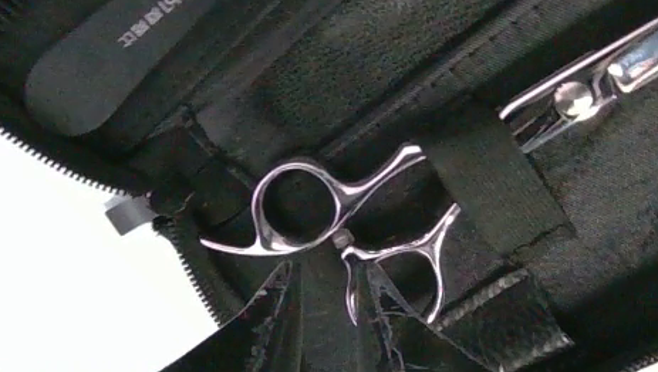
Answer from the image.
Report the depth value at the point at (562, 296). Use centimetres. 14.6 centimetres
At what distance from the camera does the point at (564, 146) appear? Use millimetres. 133 millimetres
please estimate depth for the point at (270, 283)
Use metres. 0.129 metres
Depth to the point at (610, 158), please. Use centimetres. 13.1 centimetres
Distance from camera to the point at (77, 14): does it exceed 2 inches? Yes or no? Yes
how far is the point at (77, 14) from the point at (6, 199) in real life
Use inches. 3.2 inches
